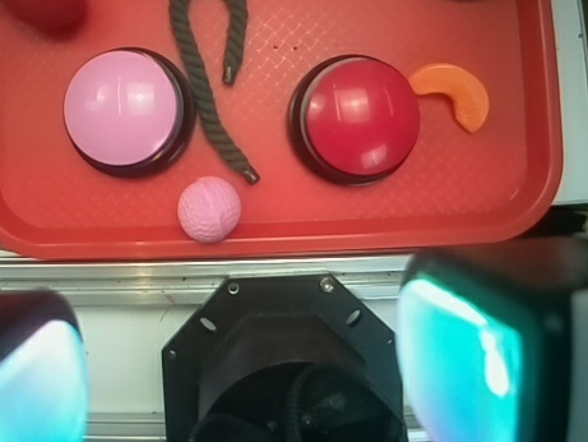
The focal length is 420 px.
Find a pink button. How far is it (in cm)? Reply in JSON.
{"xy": [123, 109], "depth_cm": 25.7}
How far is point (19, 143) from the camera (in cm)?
28.5
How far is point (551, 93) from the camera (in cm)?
28.2
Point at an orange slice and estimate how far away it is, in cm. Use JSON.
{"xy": [455, 92], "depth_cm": 28.2}
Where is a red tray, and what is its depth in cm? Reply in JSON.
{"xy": [267, 217], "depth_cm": 28.5}
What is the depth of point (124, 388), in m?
0.283
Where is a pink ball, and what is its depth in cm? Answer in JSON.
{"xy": [209, 207], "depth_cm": 25.5}
